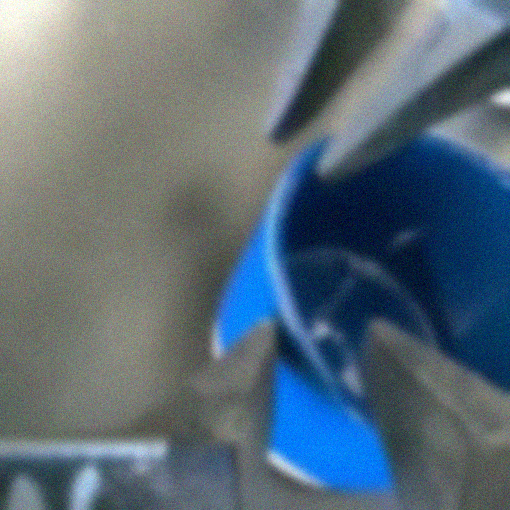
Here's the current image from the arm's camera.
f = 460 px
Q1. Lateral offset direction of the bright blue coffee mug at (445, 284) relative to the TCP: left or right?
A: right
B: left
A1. A

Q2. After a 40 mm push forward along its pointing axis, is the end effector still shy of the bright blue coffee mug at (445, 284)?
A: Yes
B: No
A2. A

